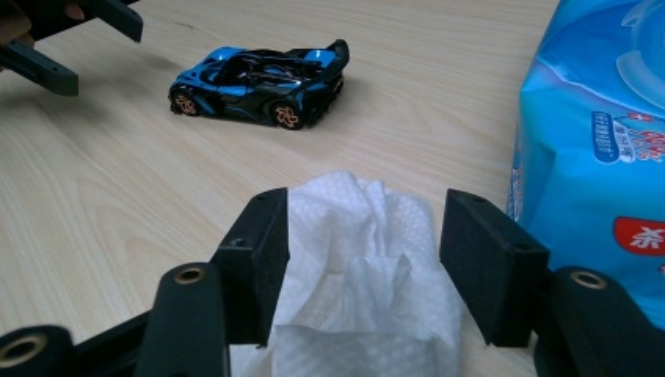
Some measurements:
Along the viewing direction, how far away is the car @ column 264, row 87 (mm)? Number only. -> 228
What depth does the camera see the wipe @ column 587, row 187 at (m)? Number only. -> 0.100
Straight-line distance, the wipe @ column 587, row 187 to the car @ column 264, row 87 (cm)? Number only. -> 18.9
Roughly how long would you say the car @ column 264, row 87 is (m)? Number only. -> 0.133
